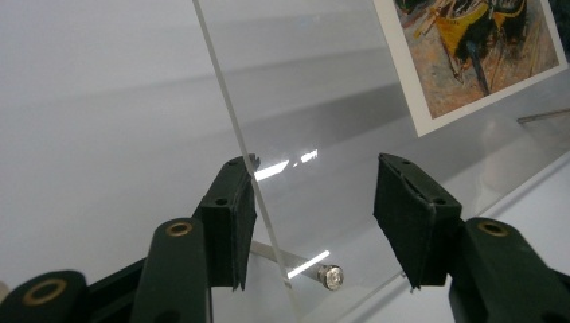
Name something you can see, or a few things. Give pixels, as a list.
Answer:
- small metal screw post [330, 276]

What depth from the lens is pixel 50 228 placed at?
13.7 centimetres

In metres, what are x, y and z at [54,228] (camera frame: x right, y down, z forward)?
(-0.109, 0.031, 0.137)

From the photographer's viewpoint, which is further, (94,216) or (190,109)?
(190,109)

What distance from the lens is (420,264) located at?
7.5cm

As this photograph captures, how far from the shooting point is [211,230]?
74 mm

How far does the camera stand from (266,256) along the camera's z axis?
0.15m

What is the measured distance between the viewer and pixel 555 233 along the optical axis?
0.700ft

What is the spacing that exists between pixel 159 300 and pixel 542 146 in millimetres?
362

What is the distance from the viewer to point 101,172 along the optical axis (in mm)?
160

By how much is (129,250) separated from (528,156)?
32.9 centimetres

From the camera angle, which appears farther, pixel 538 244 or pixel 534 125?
pixel 534 125

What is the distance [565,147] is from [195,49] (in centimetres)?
36.9

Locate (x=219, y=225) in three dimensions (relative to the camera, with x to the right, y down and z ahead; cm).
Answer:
(-1.6, 1.6, 7.3)

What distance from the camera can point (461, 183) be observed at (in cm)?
22.4

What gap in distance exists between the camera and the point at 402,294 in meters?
0.16

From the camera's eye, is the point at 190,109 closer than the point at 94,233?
No

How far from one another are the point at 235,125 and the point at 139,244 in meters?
0.10
